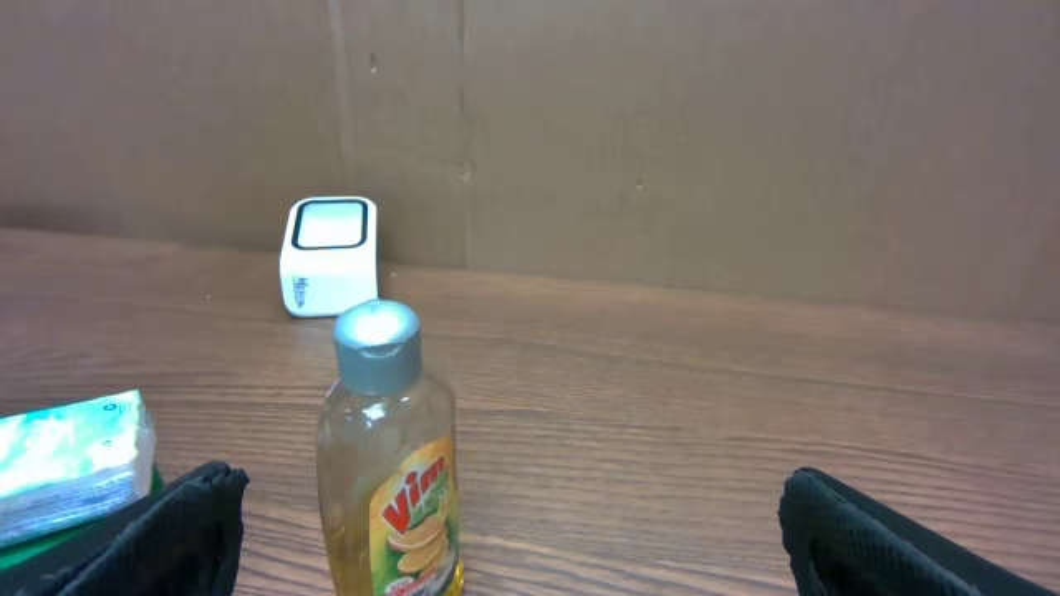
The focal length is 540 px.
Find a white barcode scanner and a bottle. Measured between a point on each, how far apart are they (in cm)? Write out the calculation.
White barcode scanner: pixel (328, 282), depth ≈ 51.4 cm
Bottle: pixel (385, 432), depth ≈ 19.7 cm
Gap in the image plane ≈ 15.1 cm
Depth gap = 51.4 - 19.7 = 31.7 cm
Total distance = √(gap in the image plane² + depth gap²) = √(15.1² + 31.7²) = 35.1 cm
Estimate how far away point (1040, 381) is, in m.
0.467
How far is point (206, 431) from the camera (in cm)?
37.5
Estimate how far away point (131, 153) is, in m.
0.672
